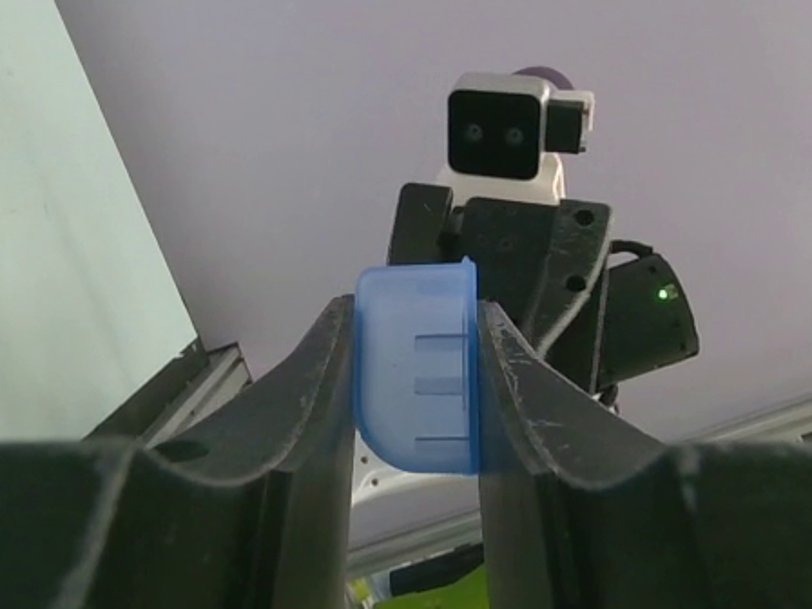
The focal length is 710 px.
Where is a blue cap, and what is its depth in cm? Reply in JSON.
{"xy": [419, 367], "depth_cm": 12.8}
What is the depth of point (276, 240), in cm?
82.1
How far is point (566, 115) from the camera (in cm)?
30.0
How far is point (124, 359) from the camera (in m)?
0.611
